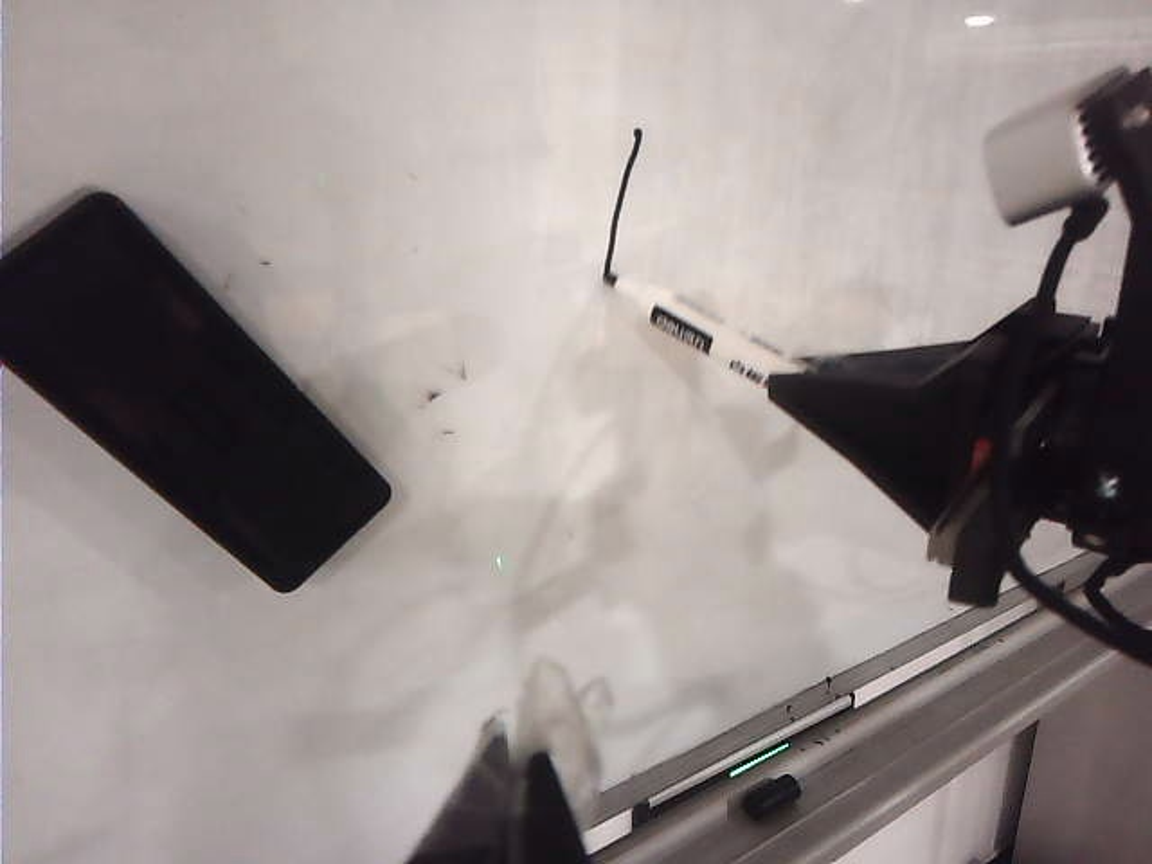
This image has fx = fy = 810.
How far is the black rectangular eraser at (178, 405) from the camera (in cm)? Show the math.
Real size ~ 12.3 cm
Edge pixels: (21, 239), (325, 560)
Apparent size = sqrt((325 - 21)**2 + (560 - 239)**2) = 442 px
Distance from the camera = focal length * real size / apparent size = 810 * 12.3 / 442 = 22.5 cm
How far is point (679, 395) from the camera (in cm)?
37.1
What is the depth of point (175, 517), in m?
0.26
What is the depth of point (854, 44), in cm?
37.7
